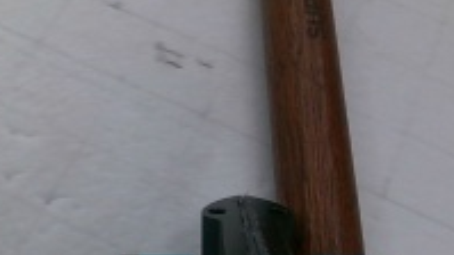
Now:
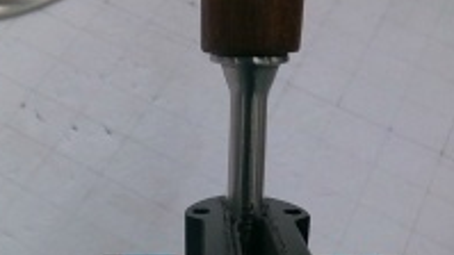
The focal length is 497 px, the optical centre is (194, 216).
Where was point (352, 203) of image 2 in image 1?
out of view
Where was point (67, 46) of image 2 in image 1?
out of view
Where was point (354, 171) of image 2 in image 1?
out of view
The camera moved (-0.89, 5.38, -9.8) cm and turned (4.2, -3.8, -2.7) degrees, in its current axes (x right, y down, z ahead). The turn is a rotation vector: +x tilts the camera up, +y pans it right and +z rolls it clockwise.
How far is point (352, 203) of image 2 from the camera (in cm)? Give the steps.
In image 1: out of view, so can't triangulate
Estimated depth ≈ 19.7 cm
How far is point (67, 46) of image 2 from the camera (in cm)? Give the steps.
In image 1: out of view, so can't triangulate
Estimated depth ≈ 22.3 cm
